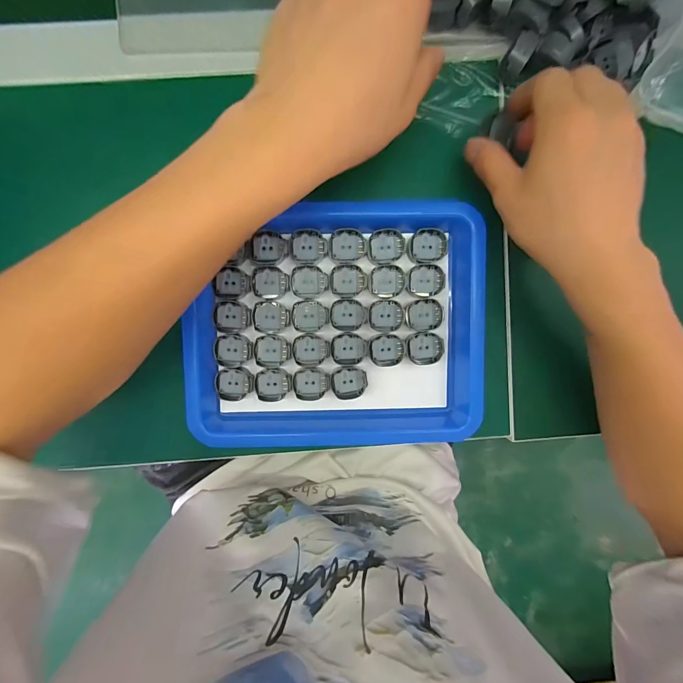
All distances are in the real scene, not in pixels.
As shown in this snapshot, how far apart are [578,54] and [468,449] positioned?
0.97 m

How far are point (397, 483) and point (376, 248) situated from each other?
0.778ft

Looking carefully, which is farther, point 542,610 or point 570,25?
point 542,610

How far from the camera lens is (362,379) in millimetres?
261

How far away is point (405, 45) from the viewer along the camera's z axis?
0.16 meters

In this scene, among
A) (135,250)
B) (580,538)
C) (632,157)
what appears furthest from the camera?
(580,538)

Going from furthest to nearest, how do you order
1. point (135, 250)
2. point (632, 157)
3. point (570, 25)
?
1. point (570, 25)
2. point (632, 157)
3. point (135, 250)

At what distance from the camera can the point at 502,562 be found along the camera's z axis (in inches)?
40.30

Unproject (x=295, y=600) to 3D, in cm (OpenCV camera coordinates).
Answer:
(-3.2, 17.8, 23.1)

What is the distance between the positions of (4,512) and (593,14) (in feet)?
1.45

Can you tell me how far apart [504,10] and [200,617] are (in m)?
0.45

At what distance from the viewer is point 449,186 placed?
27.3cm

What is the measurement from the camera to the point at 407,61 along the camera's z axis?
162 mm

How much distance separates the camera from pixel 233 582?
0.24m

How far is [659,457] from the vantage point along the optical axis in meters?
0.22

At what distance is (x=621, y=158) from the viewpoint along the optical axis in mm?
177

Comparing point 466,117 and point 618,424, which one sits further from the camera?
point 466,117

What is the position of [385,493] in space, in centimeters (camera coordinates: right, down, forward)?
(4.4, 15.4, 34.1)

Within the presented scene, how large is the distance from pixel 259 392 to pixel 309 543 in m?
0.12

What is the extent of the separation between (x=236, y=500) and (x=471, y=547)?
0.724 feet

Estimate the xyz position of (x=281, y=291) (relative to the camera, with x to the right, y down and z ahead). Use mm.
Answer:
(-46, -38, 256)

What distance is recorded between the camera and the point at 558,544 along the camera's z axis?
108.3 cm

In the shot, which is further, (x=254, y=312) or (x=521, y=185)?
(x=254, y=312)
